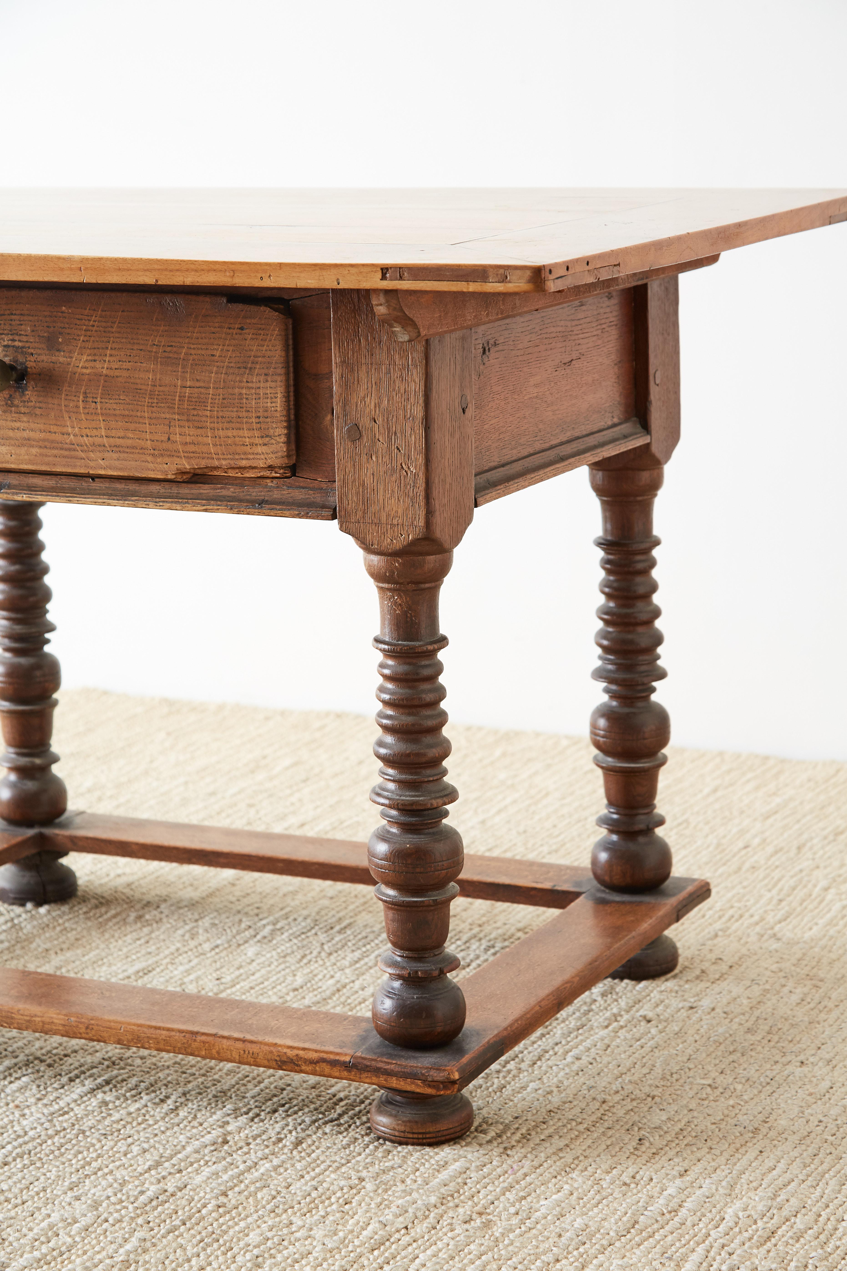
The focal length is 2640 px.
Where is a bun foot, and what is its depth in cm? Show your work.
Position in the image: (420, 1117)
Opposite edges: (371, 1116), (473, 1117)
Span in pixels = √((473 - 371)² + (1117 - 1116)²) = 102 px
True span ≈ 8.8 cm
Distance = focal length · true span / span in pixels = 2640 · 8.8 / 102 = 227.8 cm
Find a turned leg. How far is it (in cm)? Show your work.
Position in the image: (415, 847)
Opposite edges: (405, 557), (420, 1142)
Span in pixels = √((420 - 405)² + (1142 - 557)²) = 585 px
True span ≈ 49.1 cm
Distance = focal length · true span / span in pixels = 2640 · 49.1 / 585 = 221.6 cm
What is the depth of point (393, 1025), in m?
2.254
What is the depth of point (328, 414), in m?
2.132
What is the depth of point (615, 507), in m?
2.606
